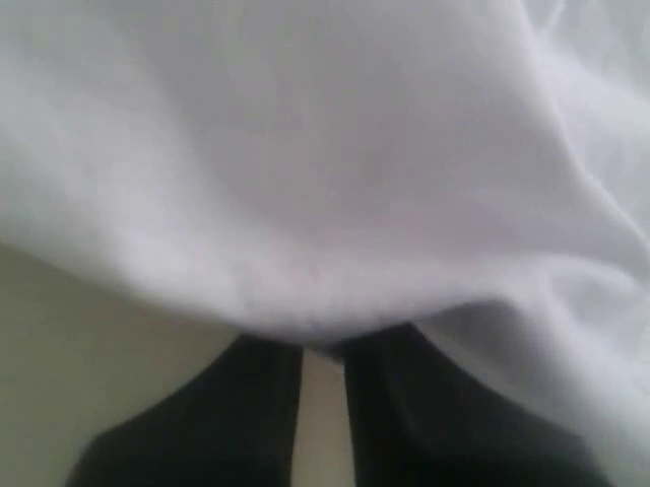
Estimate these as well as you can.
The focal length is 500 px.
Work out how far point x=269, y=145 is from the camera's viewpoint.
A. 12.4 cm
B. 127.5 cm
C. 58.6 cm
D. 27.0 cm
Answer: A.
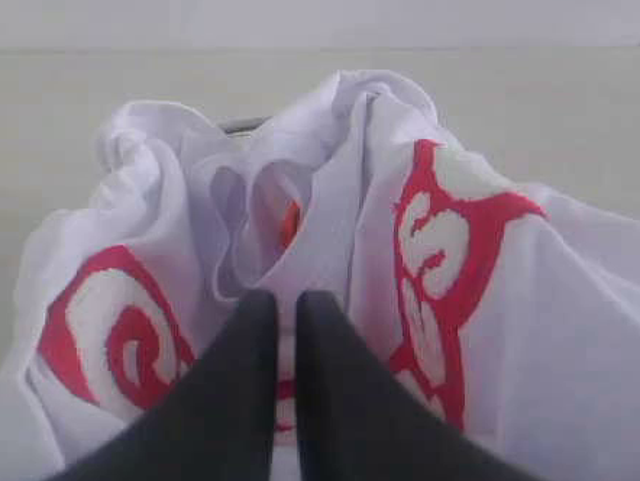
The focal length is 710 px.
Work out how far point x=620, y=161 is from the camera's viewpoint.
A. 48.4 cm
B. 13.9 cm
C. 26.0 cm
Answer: A.
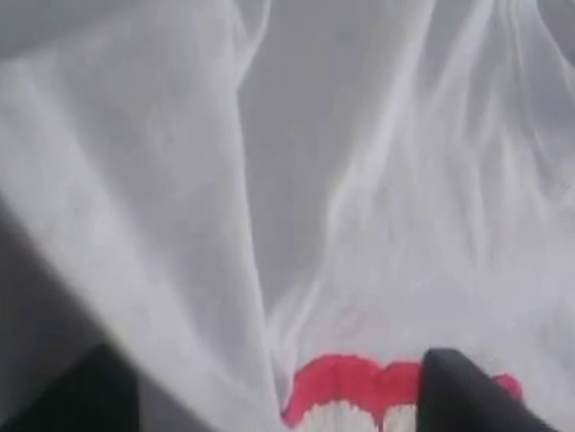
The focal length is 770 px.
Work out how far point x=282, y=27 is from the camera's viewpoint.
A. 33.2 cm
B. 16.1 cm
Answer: B.
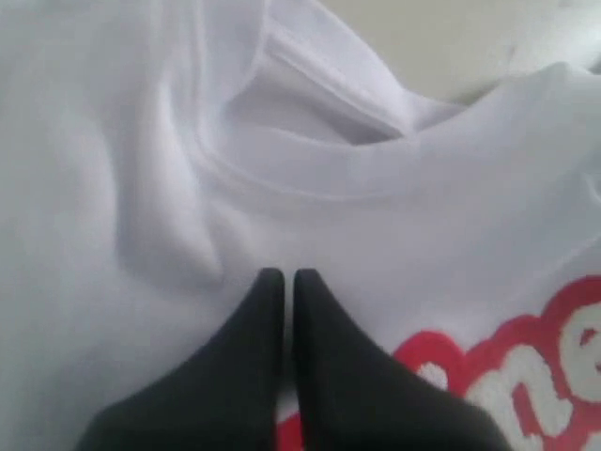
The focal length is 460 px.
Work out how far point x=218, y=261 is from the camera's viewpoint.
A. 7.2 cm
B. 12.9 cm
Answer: B.
